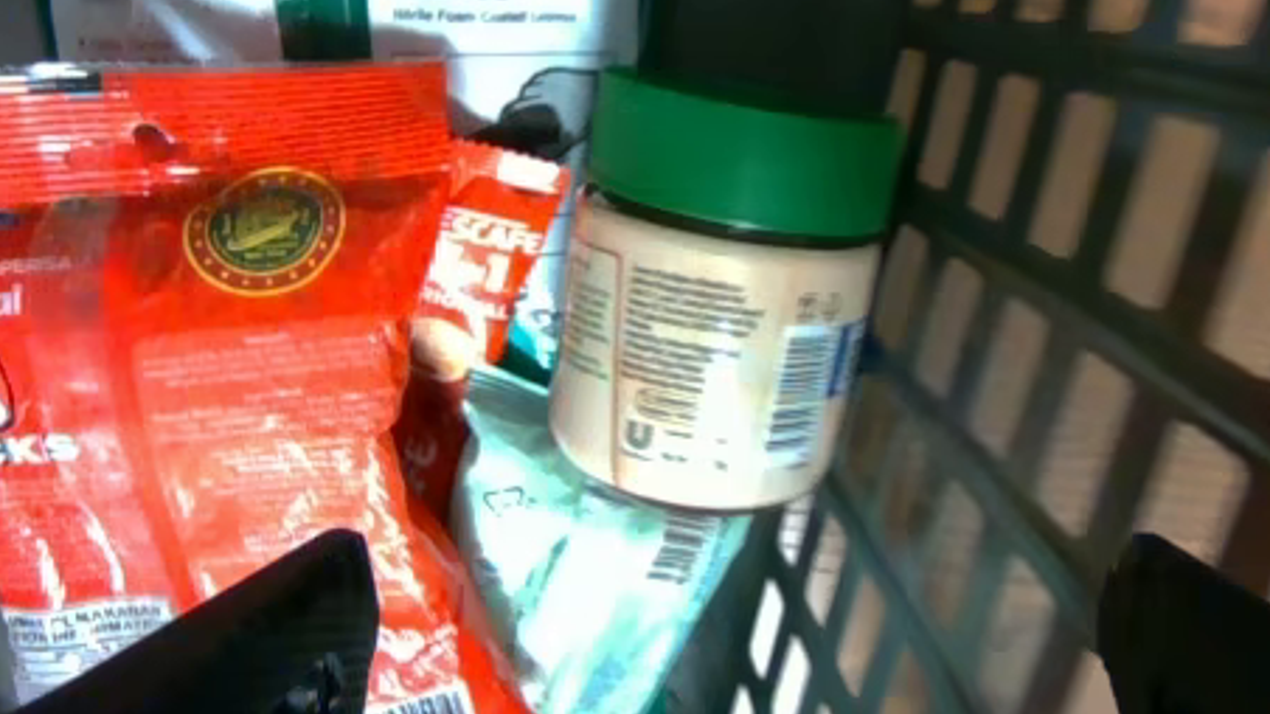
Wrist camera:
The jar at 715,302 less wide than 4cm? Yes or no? No
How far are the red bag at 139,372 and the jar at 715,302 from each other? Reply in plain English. roughly 11.2cm
